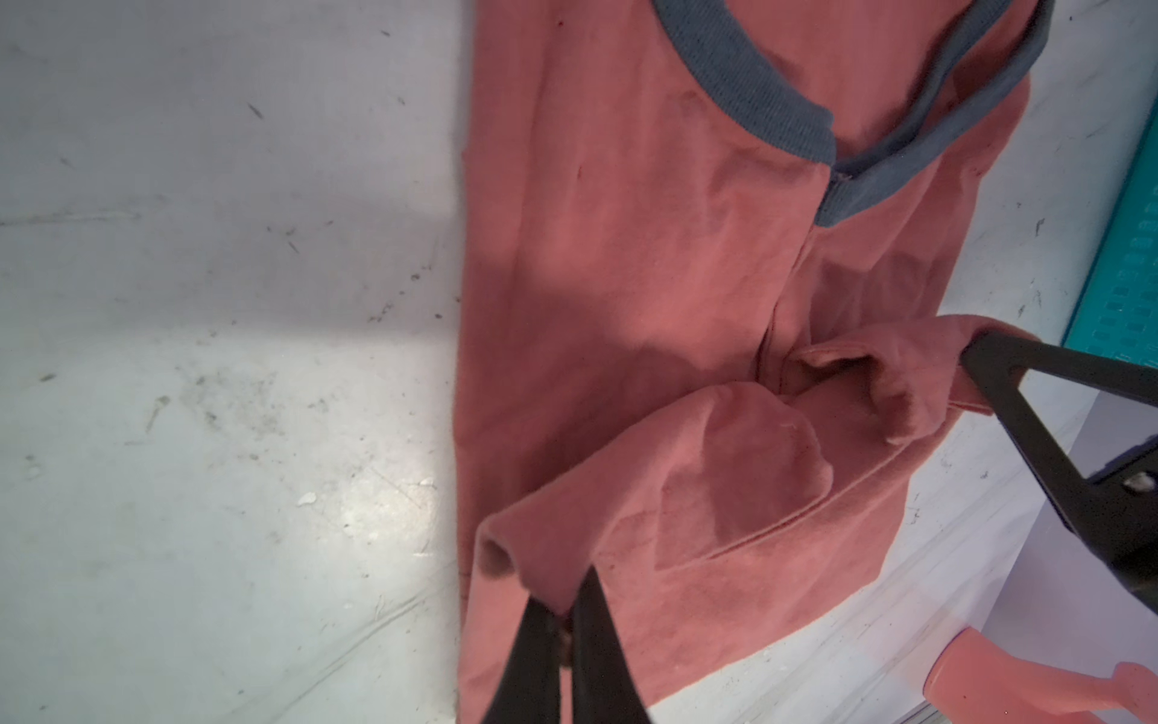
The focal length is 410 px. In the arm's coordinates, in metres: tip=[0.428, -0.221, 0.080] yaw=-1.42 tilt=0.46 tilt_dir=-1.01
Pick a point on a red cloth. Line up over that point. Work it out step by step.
Red cloth: pixel (713, 388)
Spot straight below the gripper: (513, 475)
Error right in the image ~ 0.075 m
Error up in the image ~ 0.022 m
Image right, in the arm's axes = (cos(yaw), sin(yaw)) = (cos(-1.42), sin(-1.42)) = (0.150, -0.989)
Image up, in the arm's axes = (-sin(yaw), cos(yaw)) = (0.989, 0.150)
Move = error right * image right + error up * image up = 0.075 * (0.150, -0.989) + 0.022 * (0.989, 0.150) = (0.033, -0.071) m
Goal = tip + move = (0.428, -0.221) + (0.033, -0.071) = (0.461, -0.292) m
Distance to move = sqrt(0.033**2 + (-0.071)**2) = 0.078 m
Lined up to begin with (within 0.02 m)? 0.078 >= 0.02, so no
